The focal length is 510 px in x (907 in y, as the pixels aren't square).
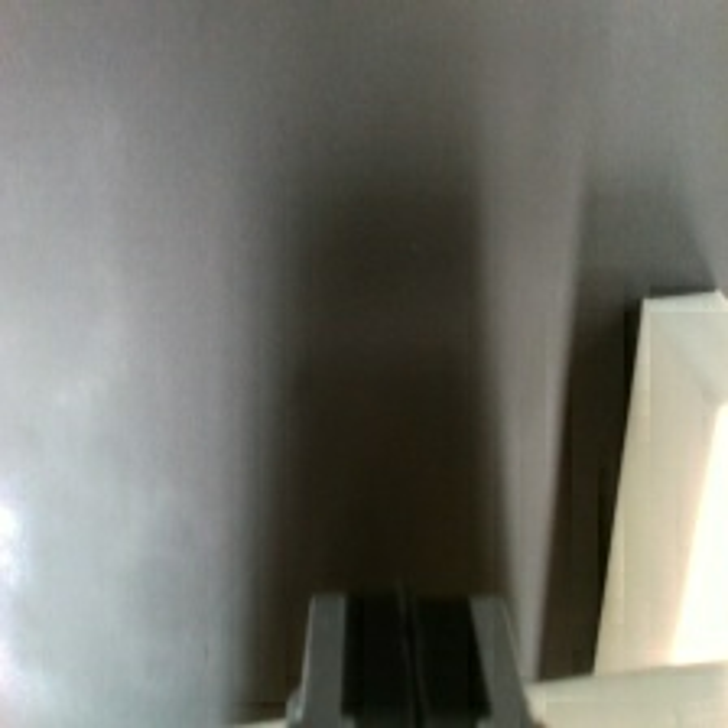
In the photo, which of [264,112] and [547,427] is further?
[547,427]

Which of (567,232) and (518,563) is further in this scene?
(518,563)

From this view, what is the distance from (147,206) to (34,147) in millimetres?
23

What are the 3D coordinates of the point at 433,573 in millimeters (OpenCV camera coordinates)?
(19, 35, 148)

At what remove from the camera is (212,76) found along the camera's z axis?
10.7 centimetres

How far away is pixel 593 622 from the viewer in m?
0.158

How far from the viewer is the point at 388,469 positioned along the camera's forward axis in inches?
5.40

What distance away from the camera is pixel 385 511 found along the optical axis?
0.141 meters

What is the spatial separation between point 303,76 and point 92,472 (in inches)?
3.07

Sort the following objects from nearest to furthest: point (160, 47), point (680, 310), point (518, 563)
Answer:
point (160, 47) → point (680, 310) → point (518, 563)

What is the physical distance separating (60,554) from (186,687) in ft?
0.135

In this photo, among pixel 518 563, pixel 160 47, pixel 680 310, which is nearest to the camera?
pixel 160 47

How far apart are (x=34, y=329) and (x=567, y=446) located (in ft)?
0.439

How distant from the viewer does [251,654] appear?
151mm

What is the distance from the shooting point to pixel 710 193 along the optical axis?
0.405ft

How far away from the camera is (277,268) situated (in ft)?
0.393

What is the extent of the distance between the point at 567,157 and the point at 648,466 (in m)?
0.050

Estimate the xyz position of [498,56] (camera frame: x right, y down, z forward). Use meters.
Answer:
(0.028, -0.037, 0.111)

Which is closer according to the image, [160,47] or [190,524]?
[160,47]

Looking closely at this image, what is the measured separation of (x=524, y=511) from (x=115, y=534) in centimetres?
11.1

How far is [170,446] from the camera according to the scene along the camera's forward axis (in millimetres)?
130

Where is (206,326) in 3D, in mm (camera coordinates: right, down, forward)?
(-39, -4, 122)

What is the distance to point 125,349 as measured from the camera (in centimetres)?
12.2
